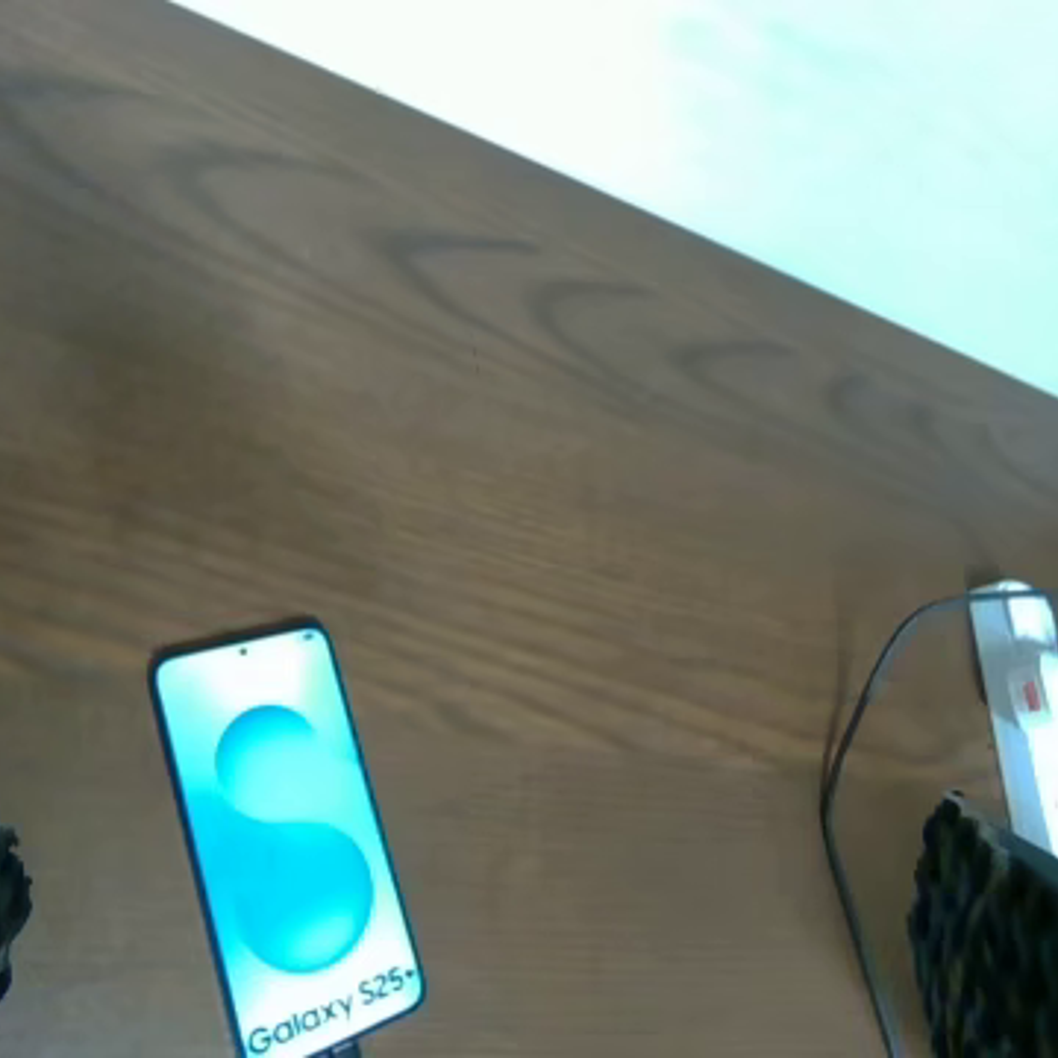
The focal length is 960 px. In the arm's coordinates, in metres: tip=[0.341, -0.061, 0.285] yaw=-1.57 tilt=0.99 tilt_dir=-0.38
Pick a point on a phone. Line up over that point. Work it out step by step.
Phone: at (298, 883)
Going straight down, the gripper lands at: (49, 932)
Error right in the picture: about 0.085 m
Error up in the picture: about 0.020 m
Picture right, in the arm's axes = (cos(yaw), sin(yaw)) = (cos(-1.57), sin(-1.57)) = (0.001, -1.000)
Picture up, in the arm's axes = (-sin(yaw), cos(yaw)) = (1.000, 0.001)
Move = error right * picture right + error up * picture up = 0.085 * (0.001, -1.000) + 0.020 * (1.000, 0.001) = (0.020, -0.085) m
Target = tip + move = (0.341, -0.061) + (0.020, -0.085) = (0.361, -0.146) m
Distance to move = sqrt(0.020^2 + (-0.085)^2) = 0.087 m
Lined up before the move (within 0.02 m)? 0.087 >= 0.02, so no
